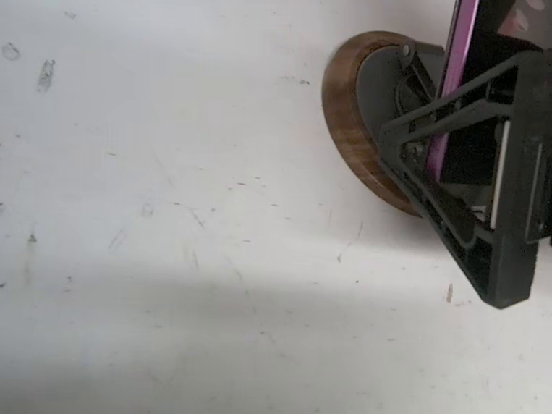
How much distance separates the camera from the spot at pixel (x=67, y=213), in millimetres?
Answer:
About 166 mm
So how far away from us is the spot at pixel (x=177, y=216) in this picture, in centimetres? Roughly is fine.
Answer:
About 18 cm
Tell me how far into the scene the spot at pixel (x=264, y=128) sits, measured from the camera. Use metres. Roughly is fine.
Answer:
About 0.20 m
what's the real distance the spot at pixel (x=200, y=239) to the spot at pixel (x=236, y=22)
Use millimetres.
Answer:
About 93 mm
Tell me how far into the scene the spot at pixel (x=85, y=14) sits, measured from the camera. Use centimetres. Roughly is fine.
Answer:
About 20 cm
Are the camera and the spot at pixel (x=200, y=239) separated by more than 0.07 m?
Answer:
Yes
